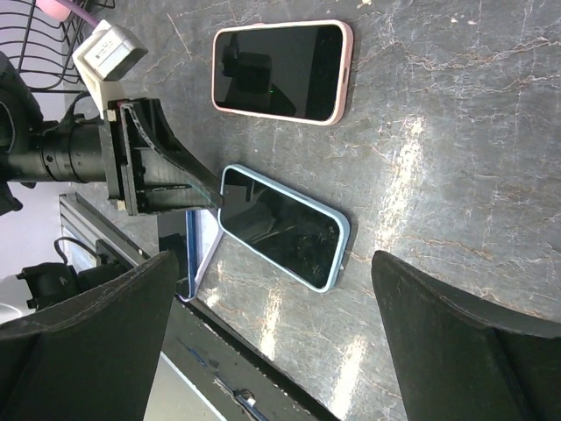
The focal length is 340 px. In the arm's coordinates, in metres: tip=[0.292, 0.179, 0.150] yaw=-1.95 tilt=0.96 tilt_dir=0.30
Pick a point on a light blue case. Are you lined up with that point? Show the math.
Light blue case: pixel (339, 218)
Going straight down, the gripper lands at: (401, 213)
Offset right in the picture ≈ -0.046 m
Offset up in the picture ≈ -0.007 m
Picture right, in the arm's axes = (cos(yaw), sin(yaw)) = (cos(-1.95), sin(-1.95)) = (-0.370, -0.929)
Picture up, in the arm's axes = (-sin(yaw), cos(yaw)) = (0.929, -0.370)
Move = offset right · picture right + offset up · picture up = -0.046 · (-0.370, -0.929) + (-0.007) · (0.929, -0.370) = (0.011, 0.045) m
New position = tip + move = (0.292, 0.179) + (0.011, 0.045) = (0.303, 0.224) m
Length of the move = √(0.011² + 0.045²) = 0.046 m
Lined up (within 0.02 m)? 0.046 ≥ 0.02, so no
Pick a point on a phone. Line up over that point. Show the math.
Phone: pixel (279, 70)
Going straight down, the gripper lands at: (401, 213)
Offset right in the picture ≈ -0.105 m
Offset up in the picture ≈ 0.113 m
Picture right, in the arm's axes = (cos(yaw), sin(yaw)) = (cos(-1.95), sin(-1.95)) = (-0.370, -0.929)
Picture up, in the arm's axes = (-sin(yaw), cos(yaw)) = (0.929, -0.370)
Move = offset right · picture right + offset up · picture up = -0.105 · (-0.370, -0.929) + 0.113 · (0.929, -0.370) = (0.144, 0.056) m
New position = tip + move = (0.292, 0.179) + (0.144, 0.056) = (0.436, 0.235) m
Length of the move = √(0.144² + 0.056²) = 0.155 m
Lined up before the move (within 0.02 m)? 0.155 ≥ 0.02, so no
